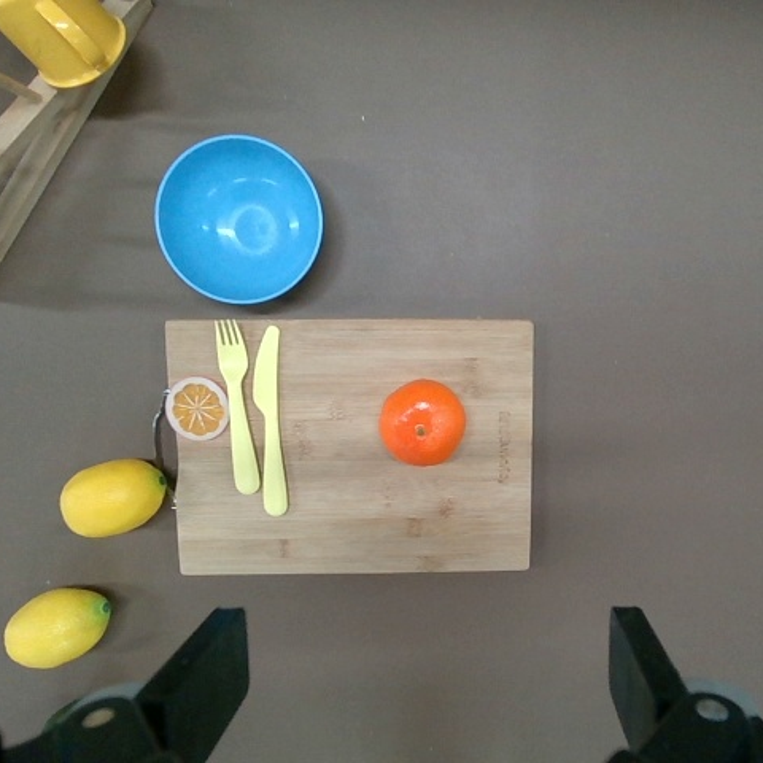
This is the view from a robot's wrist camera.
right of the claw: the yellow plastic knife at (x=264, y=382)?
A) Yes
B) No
B) No
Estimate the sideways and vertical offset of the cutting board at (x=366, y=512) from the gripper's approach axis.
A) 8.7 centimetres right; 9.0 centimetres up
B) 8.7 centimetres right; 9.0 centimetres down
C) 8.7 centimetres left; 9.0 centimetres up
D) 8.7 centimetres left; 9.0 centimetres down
D) 8.7 centimetres left; 9.0 centimetres down
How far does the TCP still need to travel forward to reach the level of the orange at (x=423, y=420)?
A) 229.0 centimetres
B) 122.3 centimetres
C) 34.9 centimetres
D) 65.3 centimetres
C) 34.9 centimetres
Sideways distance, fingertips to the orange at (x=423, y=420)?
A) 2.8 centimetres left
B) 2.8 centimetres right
A) 2.8 centimetres left
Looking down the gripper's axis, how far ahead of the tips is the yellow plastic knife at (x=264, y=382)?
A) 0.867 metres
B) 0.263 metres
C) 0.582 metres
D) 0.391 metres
D) 0.391 metres
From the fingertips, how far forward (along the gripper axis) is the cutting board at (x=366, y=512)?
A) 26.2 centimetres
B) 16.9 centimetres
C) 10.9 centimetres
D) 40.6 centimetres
D) 40.6 centimetres
